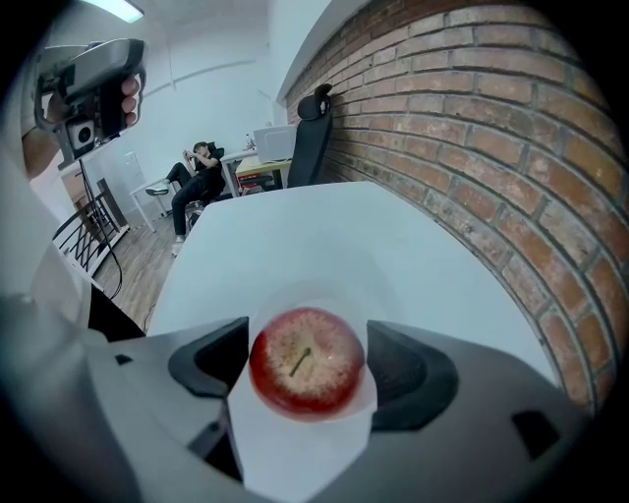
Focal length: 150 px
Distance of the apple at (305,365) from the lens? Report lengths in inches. 2.6 in
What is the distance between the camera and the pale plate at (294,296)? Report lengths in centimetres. 19.2 cm
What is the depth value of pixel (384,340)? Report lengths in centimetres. 6.3 cm
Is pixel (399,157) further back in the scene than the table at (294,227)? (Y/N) Y
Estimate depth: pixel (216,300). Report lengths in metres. 0.186 m
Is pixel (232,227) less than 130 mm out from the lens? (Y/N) N
